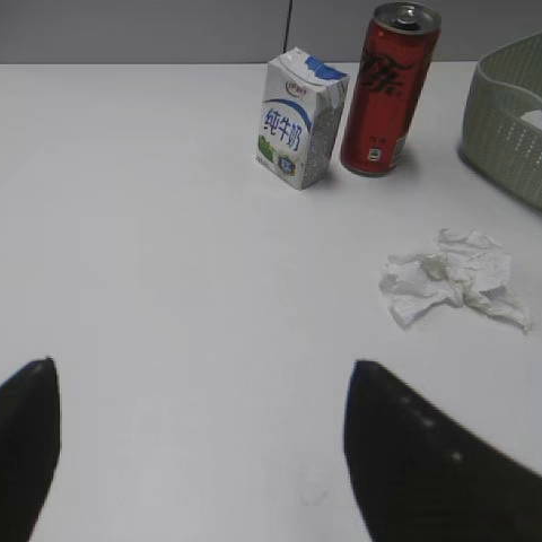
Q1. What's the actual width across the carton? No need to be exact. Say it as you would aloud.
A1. Seven centimetres

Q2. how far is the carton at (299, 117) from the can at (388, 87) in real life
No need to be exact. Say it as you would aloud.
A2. Eight centimetres

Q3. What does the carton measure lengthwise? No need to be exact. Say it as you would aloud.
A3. Eleven centimetres

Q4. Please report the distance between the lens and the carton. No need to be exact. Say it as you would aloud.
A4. Forty-eight centimetres

